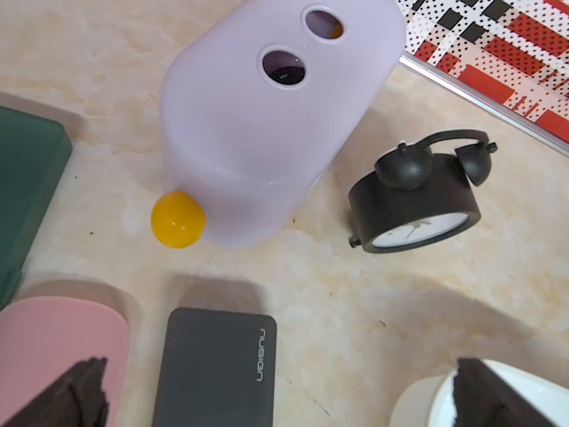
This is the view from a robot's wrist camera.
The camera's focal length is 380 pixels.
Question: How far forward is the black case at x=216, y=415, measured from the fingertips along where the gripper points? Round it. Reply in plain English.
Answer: Around 7 centimeters forward.

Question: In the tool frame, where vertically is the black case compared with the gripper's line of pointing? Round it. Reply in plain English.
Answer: Just 13 centimeters down.

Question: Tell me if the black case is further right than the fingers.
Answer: No

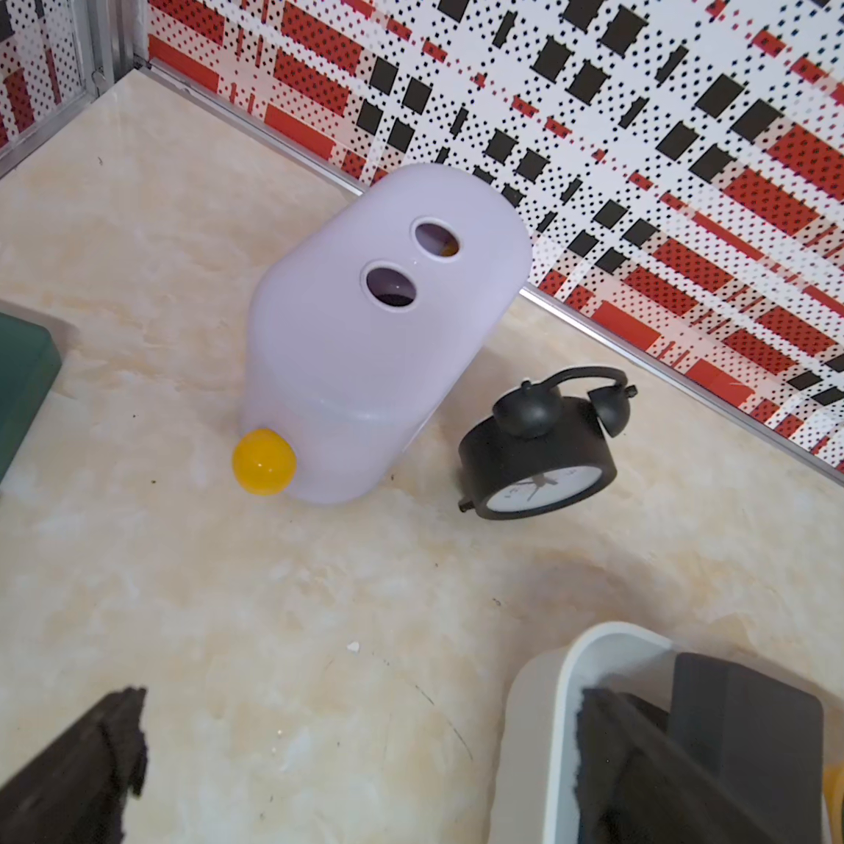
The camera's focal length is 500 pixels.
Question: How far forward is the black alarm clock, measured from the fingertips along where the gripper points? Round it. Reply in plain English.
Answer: Around 18 centimeters forward.

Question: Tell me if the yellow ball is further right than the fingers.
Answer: No

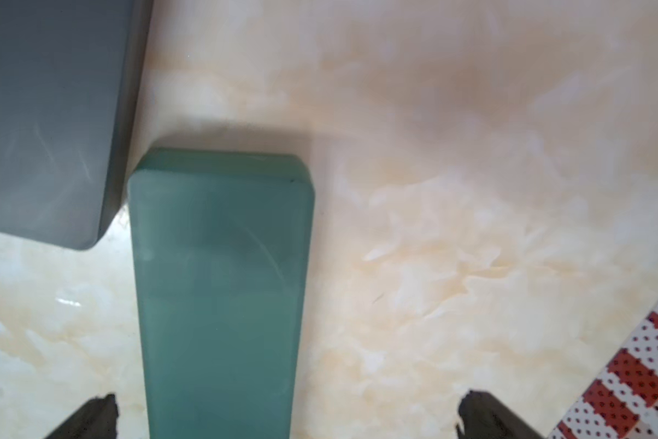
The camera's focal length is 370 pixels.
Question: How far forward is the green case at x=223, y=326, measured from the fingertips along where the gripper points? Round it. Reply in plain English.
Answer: Around 5 centimeters forward.

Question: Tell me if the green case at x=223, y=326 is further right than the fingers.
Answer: No

